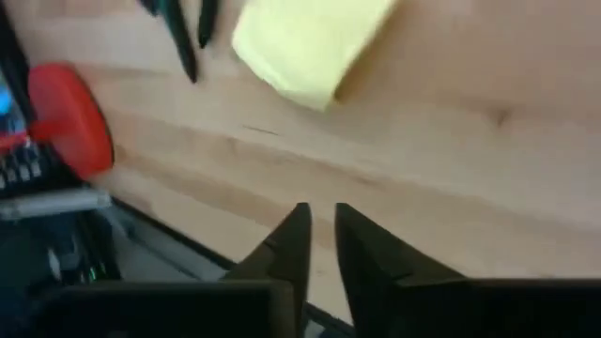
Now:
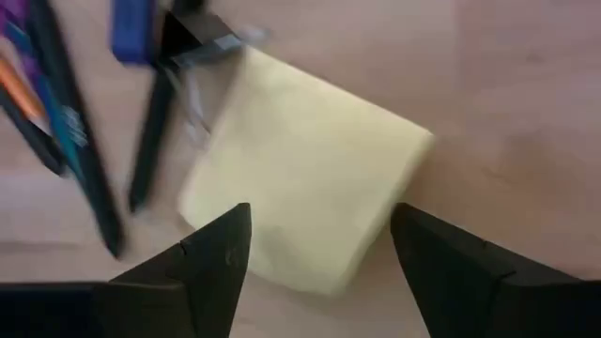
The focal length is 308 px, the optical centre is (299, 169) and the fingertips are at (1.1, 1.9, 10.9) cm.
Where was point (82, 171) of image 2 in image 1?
[166, 10]
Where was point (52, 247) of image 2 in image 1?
[151, 74]
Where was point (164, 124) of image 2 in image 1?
out of view
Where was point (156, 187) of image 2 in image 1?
[217, 25]
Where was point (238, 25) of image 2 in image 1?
out of view
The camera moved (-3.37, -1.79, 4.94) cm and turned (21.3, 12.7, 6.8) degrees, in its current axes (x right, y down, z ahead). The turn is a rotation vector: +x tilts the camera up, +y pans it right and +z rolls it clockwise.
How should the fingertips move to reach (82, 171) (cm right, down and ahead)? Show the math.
In image 1: (166, 10)
Lens distortion: small, but the shift is too small to rely on once the turn is undone
Depth ≈ 15.8 cm
Right of the camera ≈ -11.3 cm
Down from the camera ≈ 0.1 cm
Offset = (right, down, depth) - fingertips = (-11.3, 0.1, 15.8) - (1.1, 1.9, 10.9) = (-12.4, -1.8, 4.9) cm
Between the fingers? no
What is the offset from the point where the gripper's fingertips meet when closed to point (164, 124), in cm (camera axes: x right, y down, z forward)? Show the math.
In image 1: out of view, so can't triangulate
Depth ≈ 14.5 cm
Right of the camera = (x - centre x) · depth / focal length = (164 - 299) · 14.5 / 308 = -6.4 cm
Down from the camera = (y - centre y) · depth / focal length = (124 - 169) · 14.5 / 308 = -2.1 cm
Offset = (right, down, depth) - fingertips = (-6.4, -2.1, 14.5) - (1.1, 1.9, 10.9) = (-7.5, -4.0, 3.6) cm
Between the fingers? no
